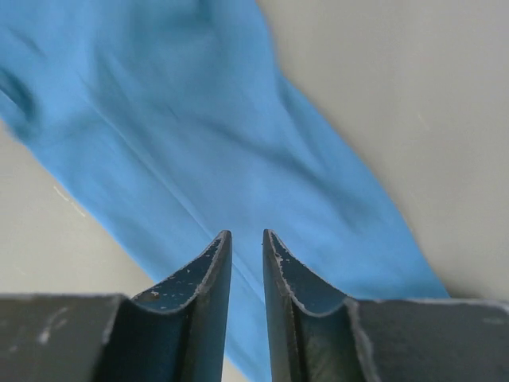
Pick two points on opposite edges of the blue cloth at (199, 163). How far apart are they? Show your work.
True span ≈ 20.2 cm
Endpoints: (106, 228), (300, 94)
Span in the image = √((300 − 106)² + (228 − 94)²) = 236 px
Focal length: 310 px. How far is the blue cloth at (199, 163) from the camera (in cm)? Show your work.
Depth = focal length × true span ÷ span in the image = 310 × 20.2 ÷ 236 = 26.5 cm
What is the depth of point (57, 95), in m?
0.268
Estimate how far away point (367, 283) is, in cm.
27.1
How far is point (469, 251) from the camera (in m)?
0.259
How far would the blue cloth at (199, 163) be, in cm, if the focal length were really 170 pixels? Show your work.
Depth = focal length × true span ÷ span in the image = 170 × 20.2 ÷ 236 = 14.6 cm
